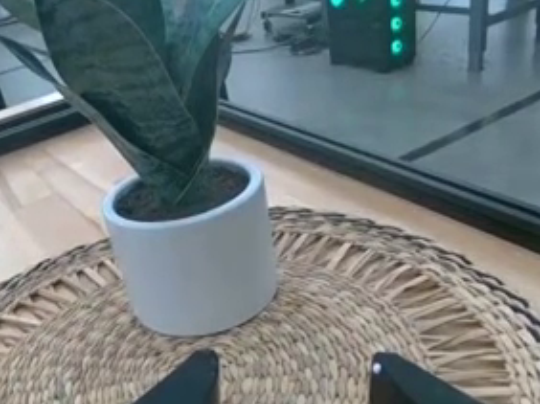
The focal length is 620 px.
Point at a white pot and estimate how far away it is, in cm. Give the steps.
Location: (196, 261)
Endpoints: (120, 266), (270, 234)
Apparent span = sqrt((270 - 120)**2 + (266 - 234)**2) = 153 px
True span ~ 9.0 cm
Distance = focal length * true span / apparent span = 620 * 9.0 / 153 = 36.5 cm
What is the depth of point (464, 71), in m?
2.863
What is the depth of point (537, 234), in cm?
38.5
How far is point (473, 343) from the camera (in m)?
0.323
